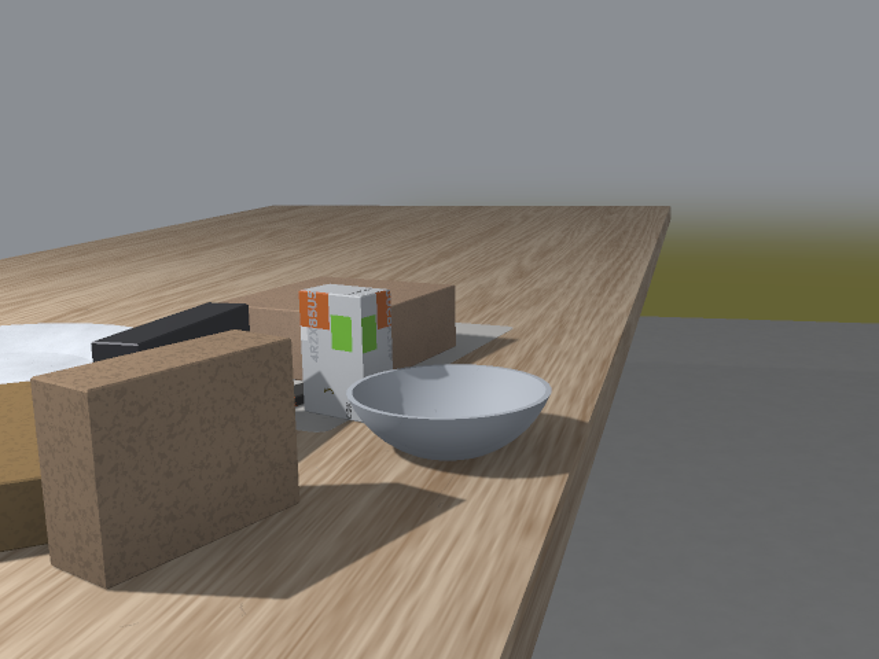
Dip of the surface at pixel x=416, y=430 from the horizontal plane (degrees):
61
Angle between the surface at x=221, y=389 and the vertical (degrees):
0
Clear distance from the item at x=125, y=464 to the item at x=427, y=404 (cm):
5.1
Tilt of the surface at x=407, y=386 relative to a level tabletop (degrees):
59
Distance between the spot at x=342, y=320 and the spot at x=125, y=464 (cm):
20.8
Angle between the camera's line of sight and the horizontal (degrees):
12
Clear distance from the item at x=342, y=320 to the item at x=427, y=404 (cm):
0.8
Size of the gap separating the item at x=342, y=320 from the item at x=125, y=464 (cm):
10.9
